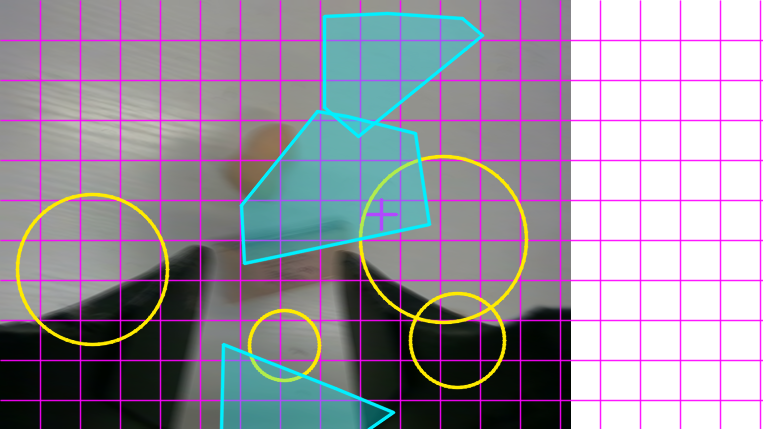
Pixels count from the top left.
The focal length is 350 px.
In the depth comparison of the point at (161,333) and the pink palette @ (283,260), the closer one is the point at (161,333).
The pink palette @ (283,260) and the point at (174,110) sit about 0.132 m from each other.
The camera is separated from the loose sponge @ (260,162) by 0.230 m.
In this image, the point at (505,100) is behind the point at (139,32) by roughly 0.092 m.
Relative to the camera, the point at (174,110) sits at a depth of 0.237 m.
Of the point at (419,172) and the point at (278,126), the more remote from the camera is the point at (419,172).
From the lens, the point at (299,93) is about 0.259 m away.
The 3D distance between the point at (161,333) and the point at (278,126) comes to 0.175 m.
